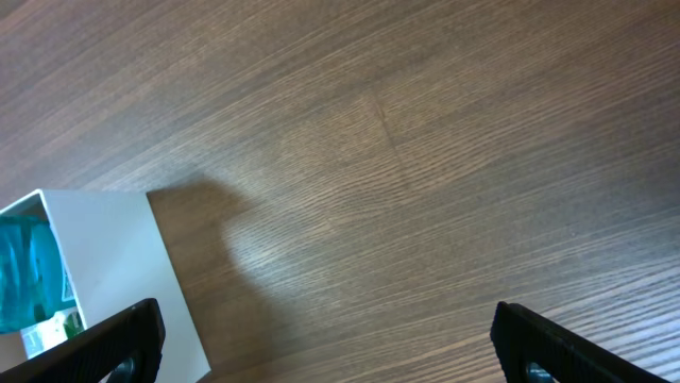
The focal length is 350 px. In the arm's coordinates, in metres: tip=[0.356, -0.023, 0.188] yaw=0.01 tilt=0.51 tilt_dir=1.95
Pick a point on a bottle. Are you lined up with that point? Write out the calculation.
Bottle: at (36, 294)
Where the gripper would land: (385, 243)
Error right in the image ≈ -0.225 m
Error up in the image ≈ -0.032 m
Image right, in the arm's axes = (cos(yaw), sin(yaw)) = (cos(0.01), sin(0.01)) = (1.000, 0.010)
Image up, in the arm's axes = (-sin(yaw), cos(yaw)) = (-0.010, 1.000)
Move = error right × image right + error up × image up = -0.225 × (1.000, 0.010) + (-0.032) × (-0.010, 1.000) = (-0.225, -0.034) m
New position = tip + move = (0.356, -0.023) + (-0.225, -0.034) = (0.131, -0.057) m
Distance to move = √((-0.225)² + (-0.034)²) = 0.228 m
Lined up (within 0.02 m)? 0.228 ≥ 0.02, so no
